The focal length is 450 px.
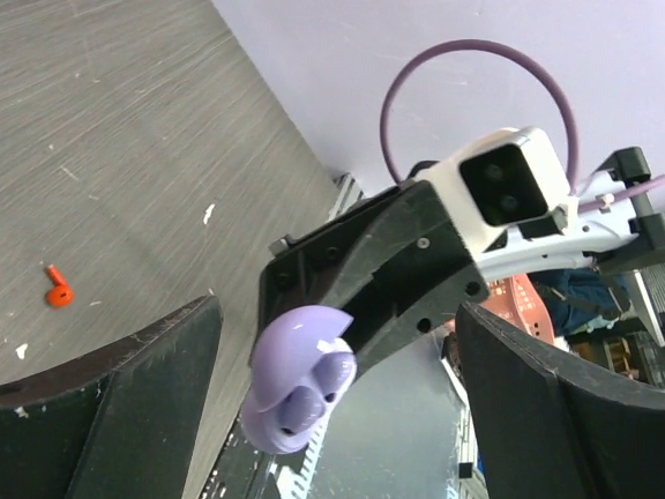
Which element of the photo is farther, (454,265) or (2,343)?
(2,343)

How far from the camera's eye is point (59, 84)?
406 mm

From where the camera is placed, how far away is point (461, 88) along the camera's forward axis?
671 mm

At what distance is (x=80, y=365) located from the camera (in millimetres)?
88

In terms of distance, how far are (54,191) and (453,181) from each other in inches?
12.57

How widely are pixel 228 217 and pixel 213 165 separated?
0.214 ft

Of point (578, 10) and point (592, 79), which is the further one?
point (592, 79)

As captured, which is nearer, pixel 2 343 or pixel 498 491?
pixel 498 491

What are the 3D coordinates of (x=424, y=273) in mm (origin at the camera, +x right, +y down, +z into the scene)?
(49, 13, 239)

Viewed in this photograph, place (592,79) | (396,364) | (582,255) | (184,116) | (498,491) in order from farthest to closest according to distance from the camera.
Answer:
(396,364) > (592,79) > (184,116) > (582,255) > (498,491)

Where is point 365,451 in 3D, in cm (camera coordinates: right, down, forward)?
(4.5, 27.2, 60.4)

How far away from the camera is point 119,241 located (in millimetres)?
406

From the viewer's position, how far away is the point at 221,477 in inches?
16.27

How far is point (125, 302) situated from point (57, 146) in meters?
0.143

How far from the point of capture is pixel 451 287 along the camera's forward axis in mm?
226

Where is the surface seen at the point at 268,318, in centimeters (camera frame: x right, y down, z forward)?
(-3.0, 3.2, 21.5)

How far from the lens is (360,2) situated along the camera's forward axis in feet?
2.070

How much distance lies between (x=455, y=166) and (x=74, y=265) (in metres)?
0.306

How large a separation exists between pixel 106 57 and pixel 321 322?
1.439ft

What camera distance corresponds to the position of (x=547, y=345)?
3.95 inches

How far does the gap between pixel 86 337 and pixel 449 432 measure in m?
0.694

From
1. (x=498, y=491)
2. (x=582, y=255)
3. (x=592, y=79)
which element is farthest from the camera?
(x=592, y=79)

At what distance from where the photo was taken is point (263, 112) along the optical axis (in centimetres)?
66.3
